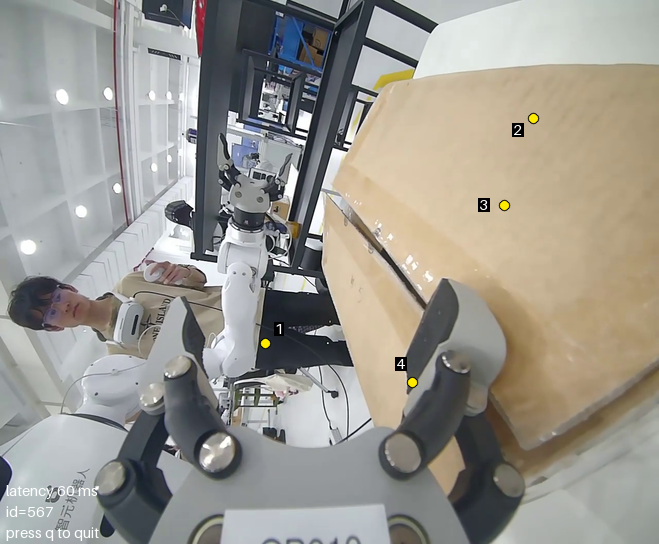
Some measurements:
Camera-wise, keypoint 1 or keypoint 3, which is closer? keypoint 3
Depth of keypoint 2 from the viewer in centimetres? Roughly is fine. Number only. 9
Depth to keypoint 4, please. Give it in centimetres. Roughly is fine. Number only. 8
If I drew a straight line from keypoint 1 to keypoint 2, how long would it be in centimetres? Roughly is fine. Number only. 84
